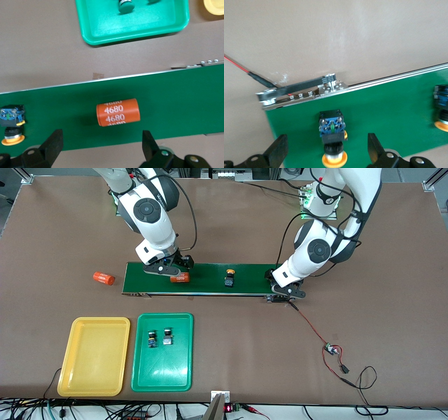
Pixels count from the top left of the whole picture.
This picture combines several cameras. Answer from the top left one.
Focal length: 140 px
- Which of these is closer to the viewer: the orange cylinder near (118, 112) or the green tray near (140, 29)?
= orange cylinder
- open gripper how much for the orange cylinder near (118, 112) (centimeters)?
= 4.1
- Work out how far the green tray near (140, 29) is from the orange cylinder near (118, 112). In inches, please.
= 8.5
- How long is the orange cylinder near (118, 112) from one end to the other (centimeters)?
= 7.6
